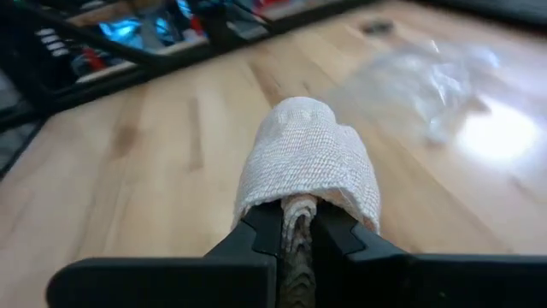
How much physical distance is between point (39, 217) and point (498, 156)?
0.454 metres

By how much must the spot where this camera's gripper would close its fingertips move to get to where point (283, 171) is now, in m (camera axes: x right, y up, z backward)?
(-0.007, 0.012, 0.015)

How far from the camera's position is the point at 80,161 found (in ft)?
1.242

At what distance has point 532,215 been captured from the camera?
7.10 inches

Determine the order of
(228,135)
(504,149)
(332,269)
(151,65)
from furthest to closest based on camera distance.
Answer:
(151,65) > (228,135) > (504,149) > (332,269)

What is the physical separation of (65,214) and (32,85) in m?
0.353

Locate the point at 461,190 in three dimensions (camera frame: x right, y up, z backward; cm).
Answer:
(14.2, -2.9, -20.6)

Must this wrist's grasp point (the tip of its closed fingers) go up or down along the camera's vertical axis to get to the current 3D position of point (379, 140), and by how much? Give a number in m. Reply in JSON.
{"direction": "up", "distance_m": 0.029}

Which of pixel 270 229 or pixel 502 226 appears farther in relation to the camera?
pixel 502 226

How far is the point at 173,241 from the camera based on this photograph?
9.33 inches

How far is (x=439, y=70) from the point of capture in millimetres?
331

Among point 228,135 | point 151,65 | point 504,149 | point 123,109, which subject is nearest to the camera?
point 504,149

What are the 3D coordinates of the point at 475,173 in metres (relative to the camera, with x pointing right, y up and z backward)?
(0.159, -0.017, -0.214)

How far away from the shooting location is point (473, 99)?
278 millimetres

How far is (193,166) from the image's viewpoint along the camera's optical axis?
0.308 meters

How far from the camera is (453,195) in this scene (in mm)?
205

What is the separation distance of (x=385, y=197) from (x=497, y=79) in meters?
0.203

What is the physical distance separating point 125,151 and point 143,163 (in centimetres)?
5.5

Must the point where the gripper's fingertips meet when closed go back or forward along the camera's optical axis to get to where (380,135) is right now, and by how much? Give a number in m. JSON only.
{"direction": "forward", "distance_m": 0.162}

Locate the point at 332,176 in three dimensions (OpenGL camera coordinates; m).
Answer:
(0.020, -0.008, -0.091)

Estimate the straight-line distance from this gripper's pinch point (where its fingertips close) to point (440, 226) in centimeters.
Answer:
13.7

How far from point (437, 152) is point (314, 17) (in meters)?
0.424

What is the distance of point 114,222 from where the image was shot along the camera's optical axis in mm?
271

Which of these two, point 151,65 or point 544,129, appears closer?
point 544,129

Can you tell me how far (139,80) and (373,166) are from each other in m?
0.488

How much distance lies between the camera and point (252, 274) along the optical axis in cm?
3.4

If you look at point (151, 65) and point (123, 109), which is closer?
point (123, 109)
